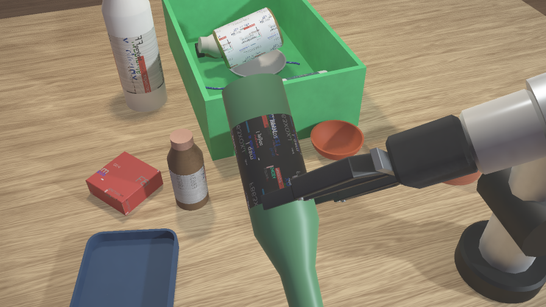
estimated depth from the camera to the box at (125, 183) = 70.4 cm.
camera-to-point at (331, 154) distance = 74.4 cm.
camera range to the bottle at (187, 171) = 64.9 cm.
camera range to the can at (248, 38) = 82.9 cm.
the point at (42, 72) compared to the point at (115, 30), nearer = The point at (115, 30).
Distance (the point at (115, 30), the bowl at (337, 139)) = 39.8 cm.
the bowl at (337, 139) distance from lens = 80.8 cm.
